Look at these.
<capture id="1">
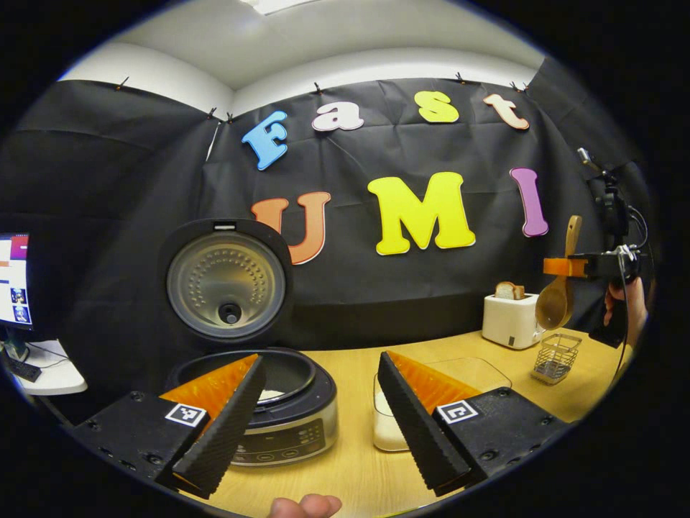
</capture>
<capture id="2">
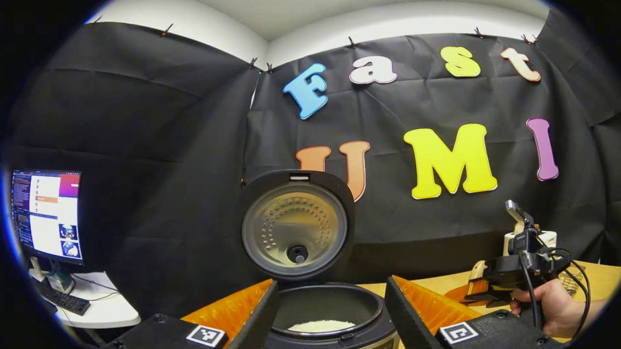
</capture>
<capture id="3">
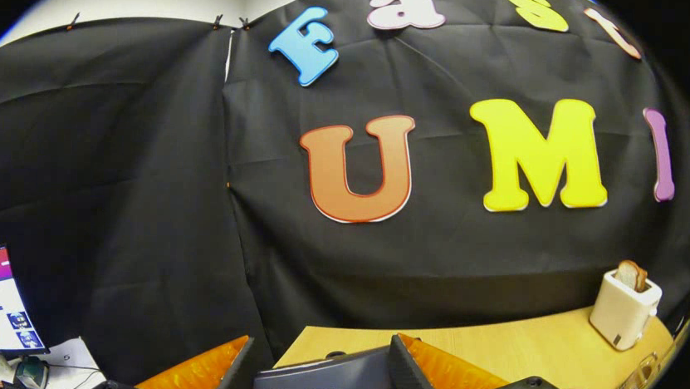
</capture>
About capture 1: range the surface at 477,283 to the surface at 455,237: 7.5 inches
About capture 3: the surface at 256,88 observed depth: 32.1 inches
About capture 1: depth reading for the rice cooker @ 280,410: 6.8 inches
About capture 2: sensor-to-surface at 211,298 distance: 27.6 inches
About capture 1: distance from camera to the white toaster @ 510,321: 19.5 inches
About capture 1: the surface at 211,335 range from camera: 12.6 inches
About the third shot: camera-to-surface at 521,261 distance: 20.2 inches
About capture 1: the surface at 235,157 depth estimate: 35.5 inches
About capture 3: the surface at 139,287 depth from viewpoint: 22.1 inches
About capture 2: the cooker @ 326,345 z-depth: 6.4 inches
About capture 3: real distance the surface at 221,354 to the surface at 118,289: 29.8 inches
